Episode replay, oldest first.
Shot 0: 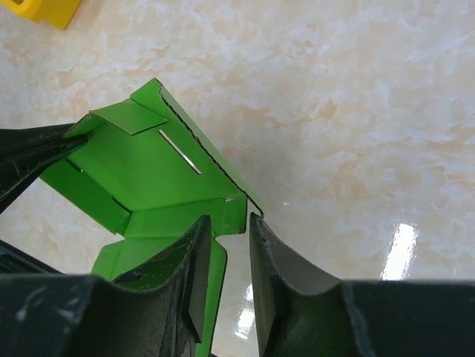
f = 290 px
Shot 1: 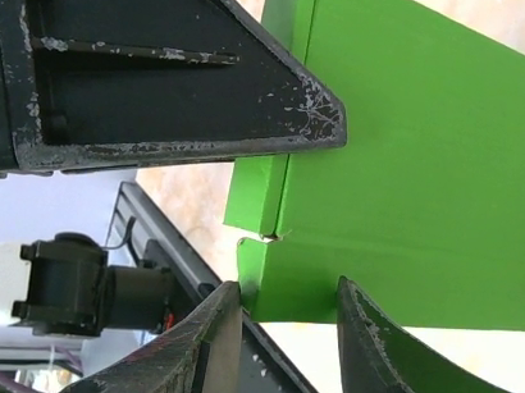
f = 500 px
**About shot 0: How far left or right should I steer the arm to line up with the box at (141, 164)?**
My estimate is 0.059 metres to the left.

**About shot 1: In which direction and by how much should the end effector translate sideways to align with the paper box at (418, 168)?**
Roughly 0.041 metres to the right.

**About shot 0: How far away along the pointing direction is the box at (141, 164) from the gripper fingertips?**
About 0.050 metres, forward only.

